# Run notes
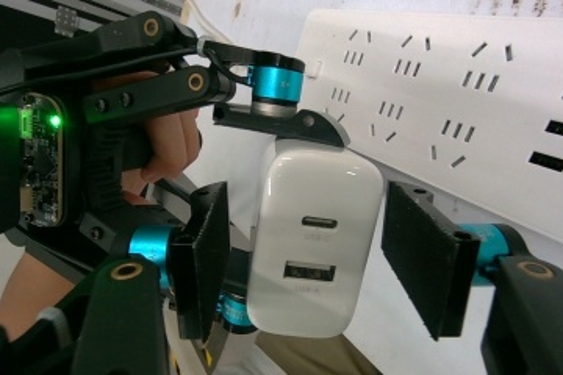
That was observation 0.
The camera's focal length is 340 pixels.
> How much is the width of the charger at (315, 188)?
2.2 cm
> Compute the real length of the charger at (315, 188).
3.9 cm
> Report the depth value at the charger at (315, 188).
6.3 cm
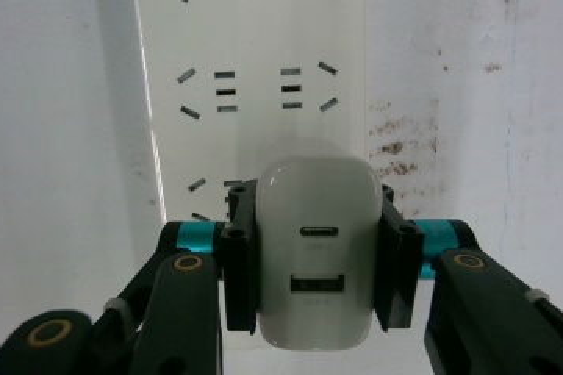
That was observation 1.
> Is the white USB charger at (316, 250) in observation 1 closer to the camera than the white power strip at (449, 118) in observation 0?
yes
